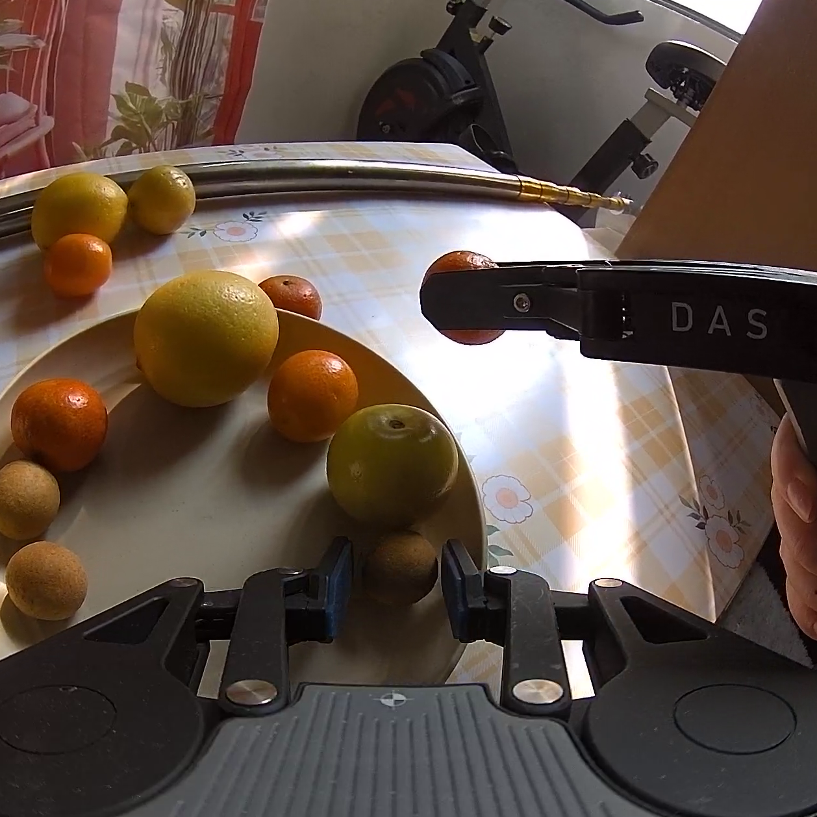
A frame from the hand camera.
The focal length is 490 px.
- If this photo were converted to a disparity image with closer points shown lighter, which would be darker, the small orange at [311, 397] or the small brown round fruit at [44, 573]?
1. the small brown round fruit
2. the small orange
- 2.
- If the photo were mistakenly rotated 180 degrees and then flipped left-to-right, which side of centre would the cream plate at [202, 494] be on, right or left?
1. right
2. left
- 2.
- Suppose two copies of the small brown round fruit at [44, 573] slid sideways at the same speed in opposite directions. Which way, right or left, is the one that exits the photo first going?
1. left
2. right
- 1.
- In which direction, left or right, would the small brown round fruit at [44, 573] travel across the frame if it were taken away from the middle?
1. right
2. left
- 2.
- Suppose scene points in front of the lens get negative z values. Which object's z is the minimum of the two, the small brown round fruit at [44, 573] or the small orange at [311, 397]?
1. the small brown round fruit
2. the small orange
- 2.
